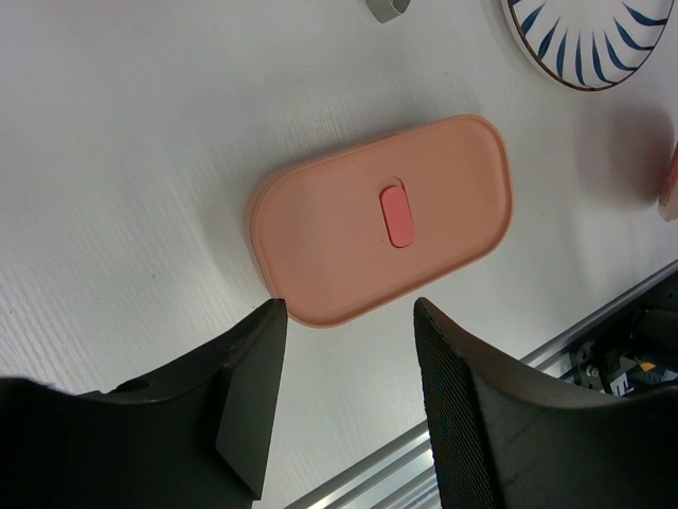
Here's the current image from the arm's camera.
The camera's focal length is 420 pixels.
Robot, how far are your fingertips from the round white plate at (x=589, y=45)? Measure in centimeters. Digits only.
36.4
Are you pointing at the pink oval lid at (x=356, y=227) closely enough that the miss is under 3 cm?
no
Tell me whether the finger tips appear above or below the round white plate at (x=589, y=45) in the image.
below
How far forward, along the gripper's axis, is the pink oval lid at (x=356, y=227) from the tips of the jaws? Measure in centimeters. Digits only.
9.9
